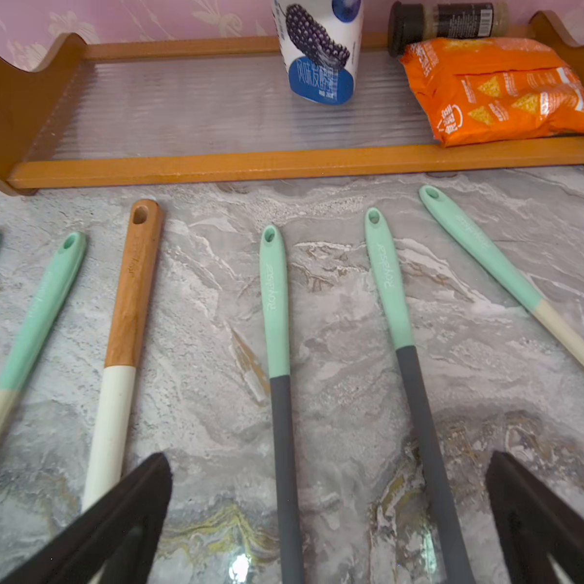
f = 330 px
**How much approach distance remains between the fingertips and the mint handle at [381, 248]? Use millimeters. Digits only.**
155

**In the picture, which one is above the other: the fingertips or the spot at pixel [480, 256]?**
the spot at pixel [480, 256]

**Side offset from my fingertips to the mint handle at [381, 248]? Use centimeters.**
3.7 to the right

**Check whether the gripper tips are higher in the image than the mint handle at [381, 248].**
no

